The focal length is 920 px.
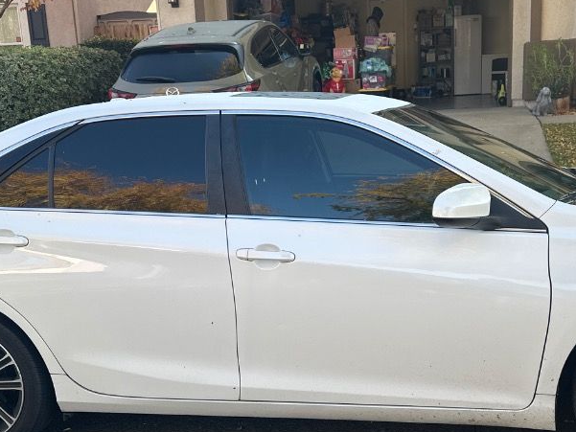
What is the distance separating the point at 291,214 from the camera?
13.3ft

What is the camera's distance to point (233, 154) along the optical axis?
13.8 feet

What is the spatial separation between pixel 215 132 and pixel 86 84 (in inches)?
467

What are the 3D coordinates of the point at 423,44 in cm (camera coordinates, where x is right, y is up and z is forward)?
(318, 400, 2188)

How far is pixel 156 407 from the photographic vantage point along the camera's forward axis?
168 inches

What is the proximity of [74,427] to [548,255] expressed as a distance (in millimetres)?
2570

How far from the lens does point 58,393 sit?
4332mm

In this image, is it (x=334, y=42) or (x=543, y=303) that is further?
(x=334, y=42)

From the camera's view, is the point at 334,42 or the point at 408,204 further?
the point at 334,42

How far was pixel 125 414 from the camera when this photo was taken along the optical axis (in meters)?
4.84

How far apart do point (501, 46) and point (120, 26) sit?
8.55 m

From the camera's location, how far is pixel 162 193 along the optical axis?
4250 millimetres

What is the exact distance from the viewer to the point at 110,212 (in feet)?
14.0

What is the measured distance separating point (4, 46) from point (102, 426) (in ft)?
42.0

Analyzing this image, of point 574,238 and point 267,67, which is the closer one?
point 574,238

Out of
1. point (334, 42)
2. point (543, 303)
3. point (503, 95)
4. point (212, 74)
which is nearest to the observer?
point (543, 303)

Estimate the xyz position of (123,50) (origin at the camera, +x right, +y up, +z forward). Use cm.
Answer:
(-333, 333, 1922)

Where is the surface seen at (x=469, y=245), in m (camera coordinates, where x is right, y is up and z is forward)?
(0.76, -0.12, 3.80)

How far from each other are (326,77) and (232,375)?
48.8ft

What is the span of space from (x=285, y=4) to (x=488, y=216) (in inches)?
716

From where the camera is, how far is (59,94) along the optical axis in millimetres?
14450

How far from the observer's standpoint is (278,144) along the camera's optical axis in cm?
421

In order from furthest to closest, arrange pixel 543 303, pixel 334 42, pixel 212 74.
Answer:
pixel 334 42, pixel 212 74, pixel 543 303
